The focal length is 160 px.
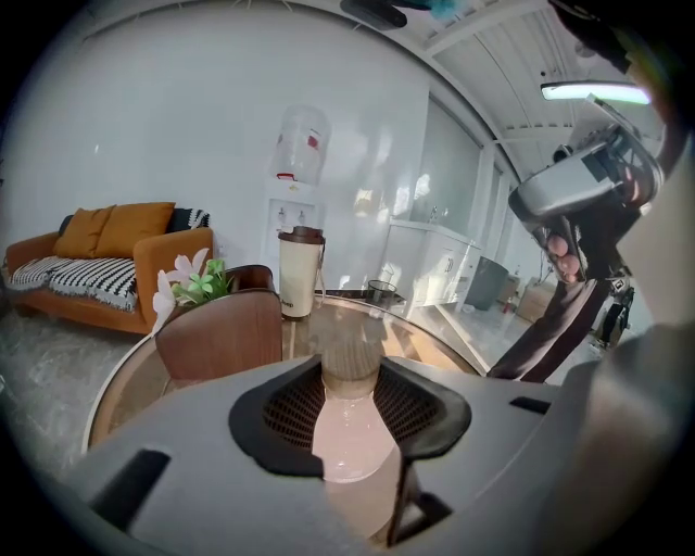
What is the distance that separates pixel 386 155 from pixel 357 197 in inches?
18.58

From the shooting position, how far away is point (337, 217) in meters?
1.245

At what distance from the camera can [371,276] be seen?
5.150ft

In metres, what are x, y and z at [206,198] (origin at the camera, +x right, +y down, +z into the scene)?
(-0.932, -0.514, 0.830)

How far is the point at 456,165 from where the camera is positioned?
172.6 cm

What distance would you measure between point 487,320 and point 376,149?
2154 millimetres

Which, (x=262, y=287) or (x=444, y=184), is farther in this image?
(x=444, y=184)

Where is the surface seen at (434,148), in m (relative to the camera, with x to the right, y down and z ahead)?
(1.008, -1.476, 1.484)

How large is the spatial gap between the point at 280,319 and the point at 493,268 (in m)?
2.307

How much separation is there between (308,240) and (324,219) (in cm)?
100.9

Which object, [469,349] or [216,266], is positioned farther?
[469,349]

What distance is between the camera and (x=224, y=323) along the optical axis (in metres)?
0.154

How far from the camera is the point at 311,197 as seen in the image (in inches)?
32.71

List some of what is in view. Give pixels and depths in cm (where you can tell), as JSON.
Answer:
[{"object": "tall tumbler", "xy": [302, 272], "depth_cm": 29.3}, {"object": "container", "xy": [351, 434]}, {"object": "sofa", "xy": [110, 261]}]

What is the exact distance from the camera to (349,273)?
4.785 ft

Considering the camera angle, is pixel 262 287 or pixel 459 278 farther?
pixel 459 278

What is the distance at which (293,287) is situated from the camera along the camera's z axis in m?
0.302

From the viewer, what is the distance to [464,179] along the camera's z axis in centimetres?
188.2
